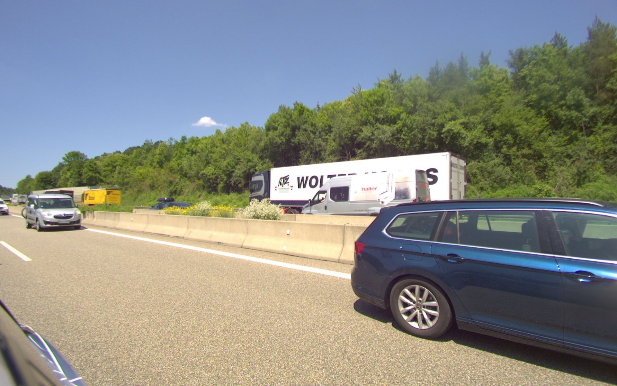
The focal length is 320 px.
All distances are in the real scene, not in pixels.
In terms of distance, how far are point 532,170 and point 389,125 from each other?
17324 mm

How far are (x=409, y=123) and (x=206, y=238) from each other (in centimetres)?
2928

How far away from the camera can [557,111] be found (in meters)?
27.4

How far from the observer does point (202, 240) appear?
10.8 metres

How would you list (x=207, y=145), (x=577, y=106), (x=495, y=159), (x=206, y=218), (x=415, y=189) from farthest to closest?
1. (x=207, y=145)
2. (x=577, y=106)
3. (x=495, y=159)
4. (x=415, y=189)
5. (x=206, y=218)

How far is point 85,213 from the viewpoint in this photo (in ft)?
66.2

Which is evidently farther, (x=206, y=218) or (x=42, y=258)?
(x=206, y=218)

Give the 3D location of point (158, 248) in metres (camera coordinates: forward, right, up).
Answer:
(9.96, -4.52, -1.69)

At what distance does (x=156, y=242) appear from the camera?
11172 millimetres

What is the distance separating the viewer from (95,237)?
13.0 metres

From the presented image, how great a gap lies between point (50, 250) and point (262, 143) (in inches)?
1640

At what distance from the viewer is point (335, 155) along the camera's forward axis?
4373cm

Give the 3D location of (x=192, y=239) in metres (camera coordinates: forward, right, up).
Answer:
(11.31, -3.94, -1.65)

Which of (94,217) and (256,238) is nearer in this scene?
(256,238)

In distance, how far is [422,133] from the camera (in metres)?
37.8

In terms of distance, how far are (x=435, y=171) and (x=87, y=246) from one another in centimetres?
1330

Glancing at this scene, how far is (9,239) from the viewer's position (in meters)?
12.8

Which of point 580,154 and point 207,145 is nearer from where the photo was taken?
point 580,154

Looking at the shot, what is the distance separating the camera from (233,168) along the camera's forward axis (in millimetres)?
54791

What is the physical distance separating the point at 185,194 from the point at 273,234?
61086mm

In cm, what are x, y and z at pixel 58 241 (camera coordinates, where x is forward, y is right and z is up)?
(1180, -904, -178)

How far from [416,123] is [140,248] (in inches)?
1243

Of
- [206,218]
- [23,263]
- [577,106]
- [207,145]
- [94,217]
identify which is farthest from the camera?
[207,145]
